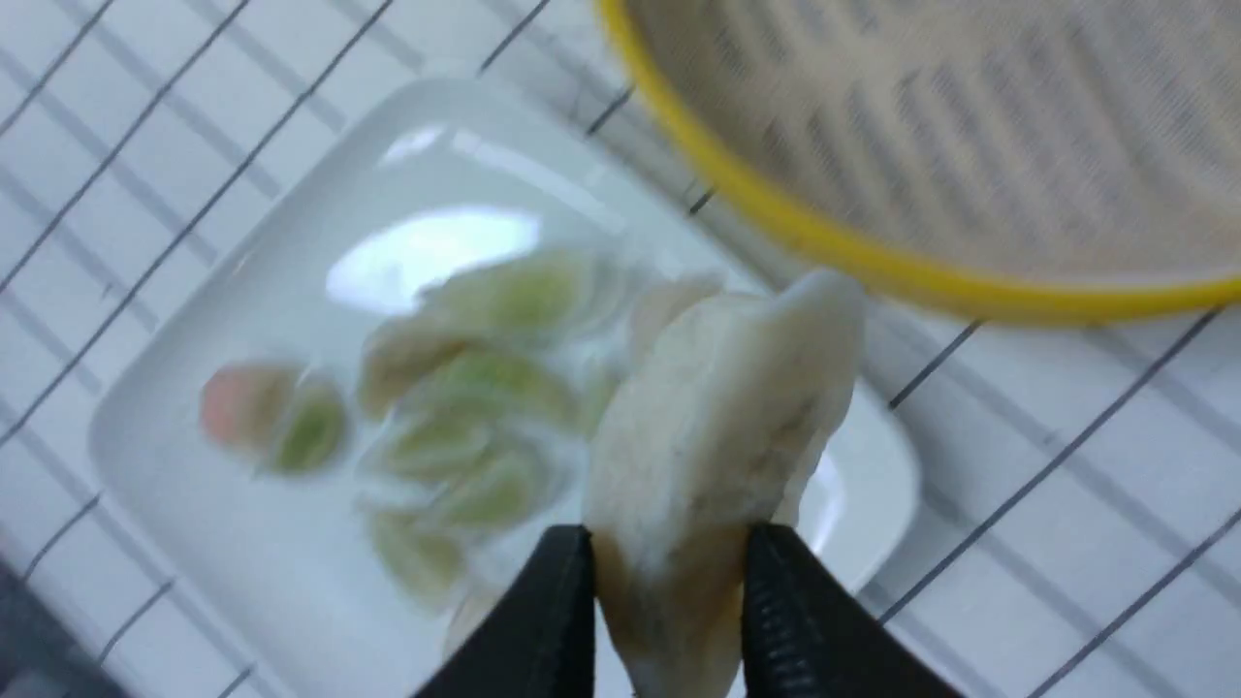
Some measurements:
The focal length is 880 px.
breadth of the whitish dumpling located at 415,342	2.3 cm
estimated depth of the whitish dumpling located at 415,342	30.0 cm
